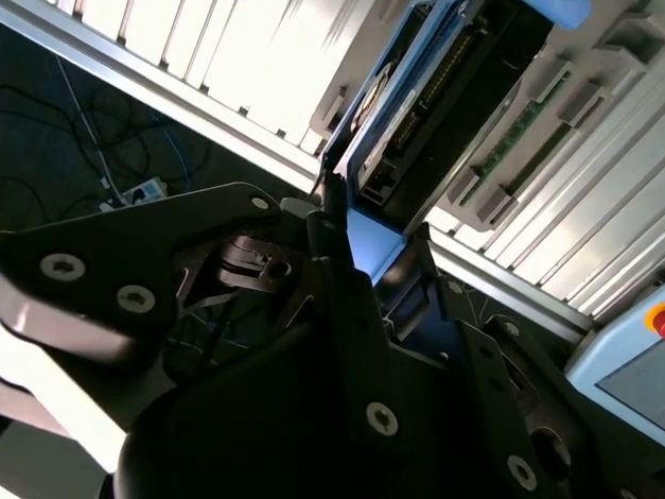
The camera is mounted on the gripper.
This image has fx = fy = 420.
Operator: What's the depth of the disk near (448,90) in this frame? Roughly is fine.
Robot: It's 13 centimeters away.
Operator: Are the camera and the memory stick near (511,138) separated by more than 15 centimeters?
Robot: Yes
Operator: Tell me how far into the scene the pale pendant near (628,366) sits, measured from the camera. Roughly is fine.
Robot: Its depth is about 46 centimeters.
